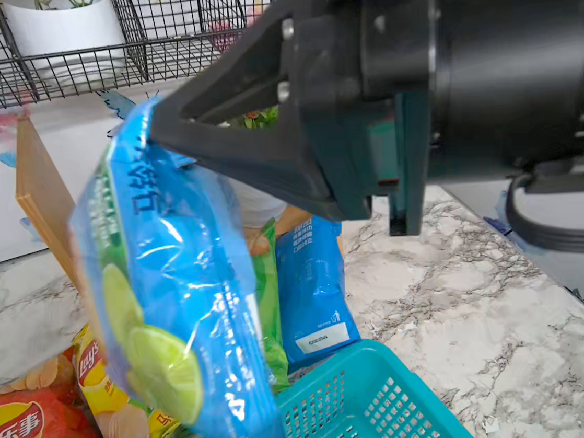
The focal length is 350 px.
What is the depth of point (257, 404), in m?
0.139
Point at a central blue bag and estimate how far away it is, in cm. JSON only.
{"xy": [173, 275], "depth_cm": 13.2}
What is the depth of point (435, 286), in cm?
59.3
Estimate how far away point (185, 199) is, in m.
0.139
